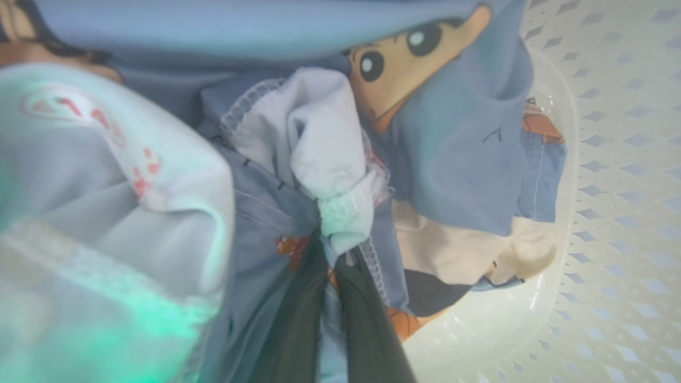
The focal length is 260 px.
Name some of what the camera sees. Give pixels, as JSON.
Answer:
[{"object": "clothes", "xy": [453, 159]}]

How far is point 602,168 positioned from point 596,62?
0.045m

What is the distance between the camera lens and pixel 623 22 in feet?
0.262

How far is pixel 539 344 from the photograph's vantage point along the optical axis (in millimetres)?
138

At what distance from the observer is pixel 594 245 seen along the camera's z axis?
0.382ft

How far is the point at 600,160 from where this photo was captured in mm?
107

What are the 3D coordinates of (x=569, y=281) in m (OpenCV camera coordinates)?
(0.116, 0.049, 0.127)

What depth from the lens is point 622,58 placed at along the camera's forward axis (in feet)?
0.276

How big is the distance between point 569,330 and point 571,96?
11.6 centimetres

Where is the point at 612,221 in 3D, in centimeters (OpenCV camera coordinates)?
(11.8, 1.6, 10.7)

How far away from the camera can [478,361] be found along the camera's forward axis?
15.3 centimetres

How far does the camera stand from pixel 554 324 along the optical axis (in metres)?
0.134

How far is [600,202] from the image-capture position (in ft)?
0.366
